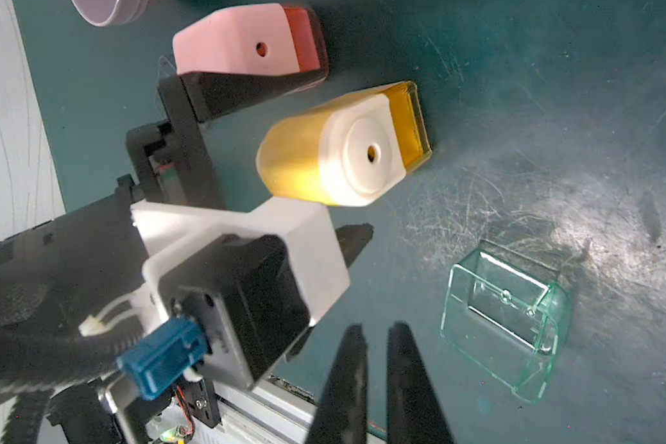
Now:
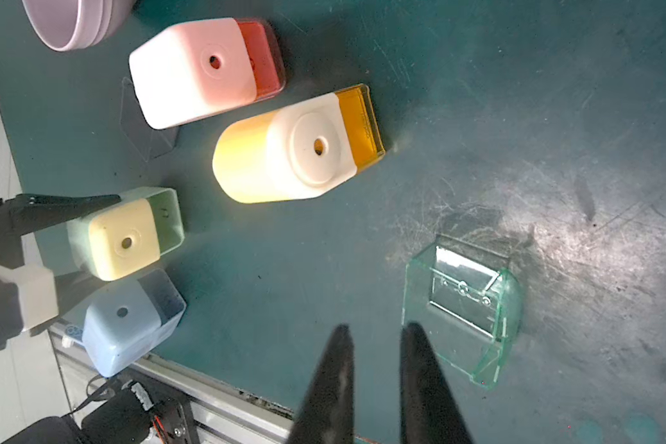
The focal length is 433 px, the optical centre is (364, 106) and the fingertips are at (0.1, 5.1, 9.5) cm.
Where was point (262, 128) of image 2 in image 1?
[314, 129]
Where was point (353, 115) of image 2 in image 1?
[402, 116]
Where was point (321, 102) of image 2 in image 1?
[373, 105]
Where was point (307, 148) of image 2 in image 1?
[361, 155]
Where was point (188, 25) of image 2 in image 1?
[236, 10]
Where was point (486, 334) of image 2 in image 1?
[528, 345]
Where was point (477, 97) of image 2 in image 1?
[537, 102]
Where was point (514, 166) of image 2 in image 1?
[573, 178]
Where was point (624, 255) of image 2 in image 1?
out of view
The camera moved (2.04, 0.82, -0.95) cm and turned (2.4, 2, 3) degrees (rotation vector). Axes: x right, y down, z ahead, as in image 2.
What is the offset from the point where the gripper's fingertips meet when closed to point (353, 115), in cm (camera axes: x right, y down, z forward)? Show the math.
Match in image 1: (402, 116)
Lens distortion: small
Without the rotation = (402, 116) rotated by (-2.4, -2, -3) degrees = (388, 133)
Disparity in x = 388 - 353 = 35 px
Pixels from centre = 388 - 364 = 24 px
Depth = (focal length * move right - pixels from centre * move ahead) / disparity = (433 * 2.04 - 24 * (-0.95)) / 35 = (883.32 - (-22.8)) / 35 = 906.12 / 35 = 25.9 cm
Right of the camera = (x - centre x) * depth / focal length = (353 - 364) * 25.9 / 433 = -0.7 cm
Down from the camera = (y - centre y) * depth / focal length = (115 - 106) * 25.9 / 433 = 0.5 cm
Offset = (right, down, depth) - fingertips = (-0.7, 0.5, 25.9) - (0.1, 5.1, 9.5) = (-0.8, -4.6, 16.4) cm
Between the fingers? no
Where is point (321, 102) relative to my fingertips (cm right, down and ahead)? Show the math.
Match in image 1: (373, 105)
Lens distortion: small
Without the rotation = (373, 105) rotated by (-2.4, -2, -3) degrees = (358, 123)
Disparity in x = 358 - 321 = 37 px
Pixels from centre = 358 - 364 = -6 px
Depth = (focal length * move right - pixels from centre * move ahead) / disparity = (433 * 2.04 - (-6) * (-0.95)) / 37 = (883.32 - 5.7) / 37 = 877.62 / 37 = 23.7 cm
Right of the camera = (x - centre x) * depth / focal length = (321 - 364) * 23.7 / 433 = -2.4 cm
Down from the camera = (y - centre y) * depth / focal length = (102 - 106) * 23.7 / 433 = -0.2 cm
Offset = (right, down, depth) - fingertips = (-2.4, -0.2, 23.7) - (0.1, 5.1, 9.5) = (-2.5, -5.3, 14.2) cm
Between the fingers? no
